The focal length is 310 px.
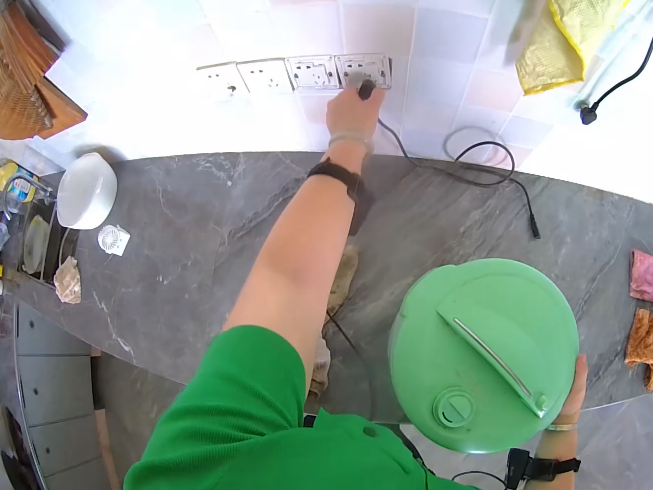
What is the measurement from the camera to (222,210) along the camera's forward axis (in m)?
0.74

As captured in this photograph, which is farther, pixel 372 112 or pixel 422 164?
pixel 422 164

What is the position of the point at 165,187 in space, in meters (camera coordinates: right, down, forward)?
(-0.481, -0.166, 0.802)

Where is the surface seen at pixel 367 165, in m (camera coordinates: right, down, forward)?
(0.090, -0.180, 0.675)

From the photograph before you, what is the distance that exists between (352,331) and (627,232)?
33.06 inches

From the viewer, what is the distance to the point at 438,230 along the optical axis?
0.64 meters

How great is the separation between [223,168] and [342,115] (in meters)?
0.47

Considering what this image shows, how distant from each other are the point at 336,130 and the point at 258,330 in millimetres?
309

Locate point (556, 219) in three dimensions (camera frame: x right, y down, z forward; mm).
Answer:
(569, -68, 602)

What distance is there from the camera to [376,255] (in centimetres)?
64.2

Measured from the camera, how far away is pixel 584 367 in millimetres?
290

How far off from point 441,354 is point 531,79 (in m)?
0.39

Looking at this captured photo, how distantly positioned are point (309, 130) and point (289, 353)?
0.55m

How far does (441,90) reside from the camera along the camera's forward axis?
1.475 ft

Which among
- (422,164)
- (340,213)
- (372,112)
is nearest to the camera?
(340,213)

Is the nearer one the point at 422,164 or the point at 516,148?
the point at 516,148

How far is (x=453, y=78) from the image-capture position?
412 mm

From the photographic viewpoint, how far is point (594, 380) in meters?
0.48

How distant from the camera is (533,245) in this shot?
0.59 m

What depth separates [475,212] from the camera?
635 mm

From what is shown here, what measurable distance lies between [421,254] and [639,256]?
68.5 cm

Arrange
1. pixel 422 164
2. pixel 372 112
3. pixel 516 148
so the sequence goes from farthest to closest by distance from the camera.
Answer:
pixel 422 164 → pixel 516 148 → pixel 372 112

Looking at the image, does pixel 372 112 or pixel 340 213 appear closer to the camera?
pixel 340 213
